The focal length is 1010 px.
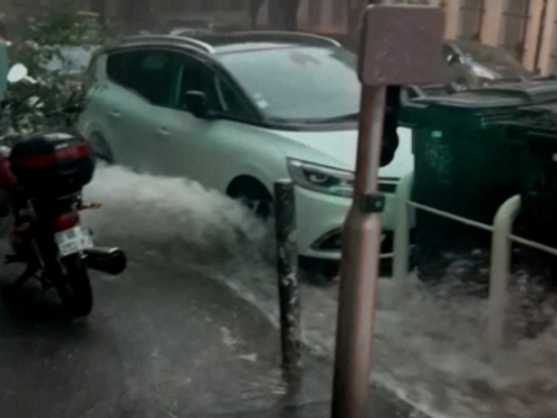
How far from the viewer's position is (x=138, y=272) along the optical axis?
290 inches

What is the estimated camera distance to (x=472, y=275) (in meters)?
6.28

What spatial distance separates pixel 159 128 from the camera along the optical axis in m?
8.64

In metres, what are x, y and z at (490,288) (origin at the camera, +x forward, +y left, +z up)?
(5.68, -1.18, -0.44)

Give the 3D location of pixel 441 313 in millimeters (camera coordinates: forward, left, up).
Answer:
(6410, -1032, -657)

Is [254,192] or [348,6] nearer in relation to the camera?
[254,192]

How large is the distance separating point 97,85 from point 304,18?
22017 mm

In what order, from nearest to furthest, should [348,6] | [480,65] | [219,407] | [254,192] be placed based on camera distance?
[219,407]
[254,192]
[480,65]
[348,6]

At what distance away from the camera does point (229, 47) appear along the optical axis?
858 cm

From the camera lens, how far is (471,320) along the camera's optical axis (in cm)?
631

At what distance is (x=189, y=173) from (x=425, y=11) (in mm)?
4303

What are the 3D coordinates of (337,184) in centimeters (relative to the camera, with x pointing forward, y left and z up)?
(695, -41, 17)

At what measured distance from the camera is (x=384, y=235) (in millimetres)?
7083

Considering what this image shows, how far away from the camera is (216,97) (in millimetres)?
8121

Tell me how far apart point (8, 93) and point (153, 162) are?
258 centimetres

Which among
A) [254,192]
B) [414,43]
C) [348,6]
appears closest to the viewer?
[414,43]

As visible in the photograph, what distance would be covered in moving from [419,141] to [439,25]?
225 cm

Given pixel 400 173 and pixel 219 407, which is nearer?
pixel 219 407

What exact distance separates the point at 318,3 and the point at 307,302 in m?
24.4

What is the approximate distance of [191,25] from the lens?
32.4 m

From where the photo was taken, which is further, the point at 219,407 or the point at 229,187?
the point at 229,187

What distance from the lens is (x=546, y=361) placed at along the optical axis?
566 centimetres

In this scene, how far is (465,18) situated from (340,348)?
25566mm
